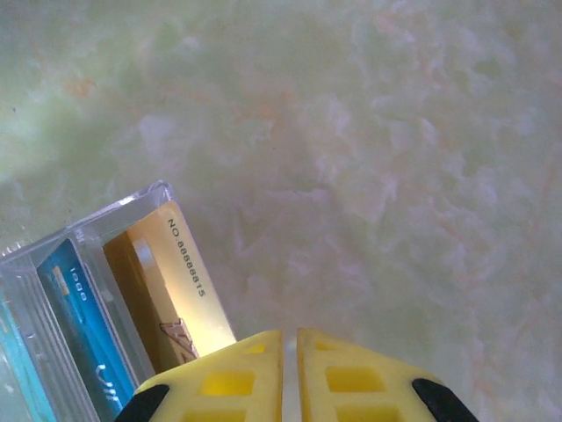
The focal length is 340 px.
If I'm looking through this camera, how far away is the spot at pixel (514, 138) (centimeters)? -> ~17.0 cm.
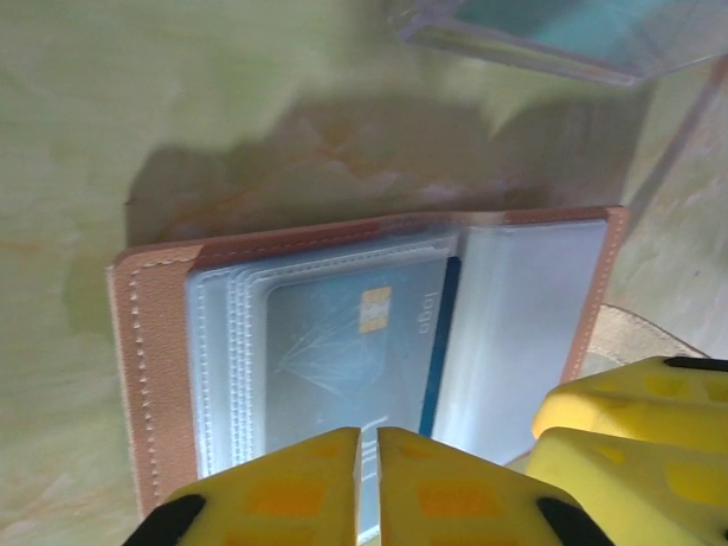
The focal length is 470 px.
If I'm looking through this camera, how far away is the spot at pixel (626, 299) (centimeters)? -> ~22.8 cm.
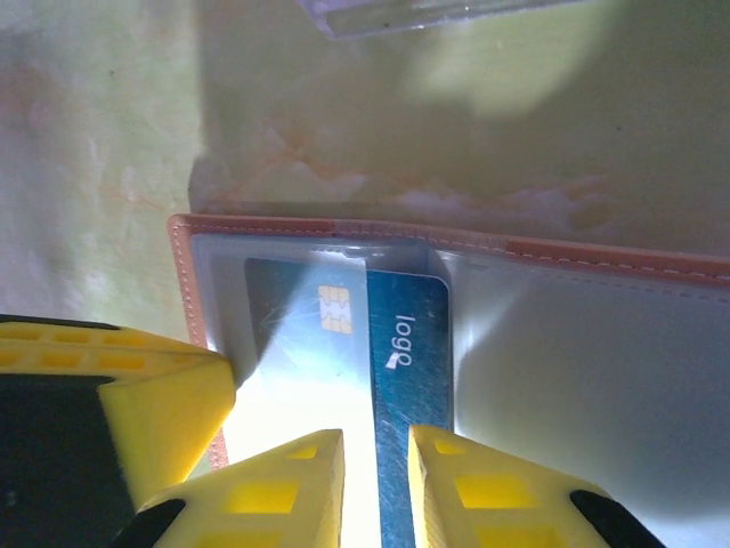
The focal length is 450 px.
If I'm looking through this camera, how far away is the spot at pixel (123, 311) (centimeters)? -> ~17.2 cm.
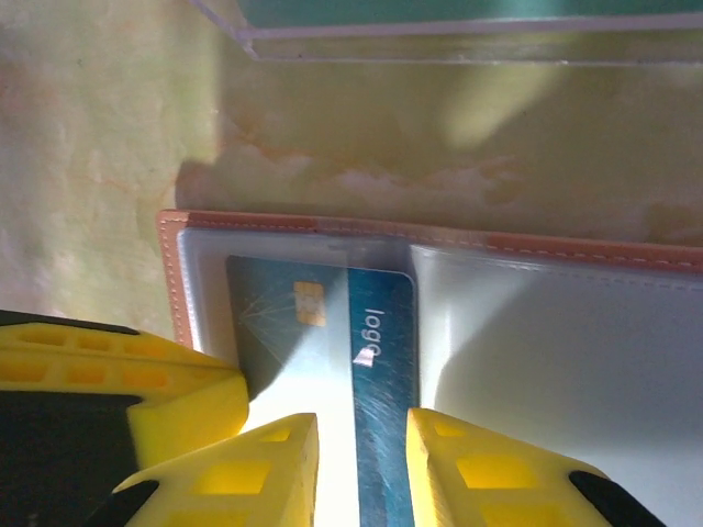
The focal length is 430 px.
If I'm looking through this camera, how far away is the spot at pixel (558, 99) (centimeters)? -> ~7.7 cm.
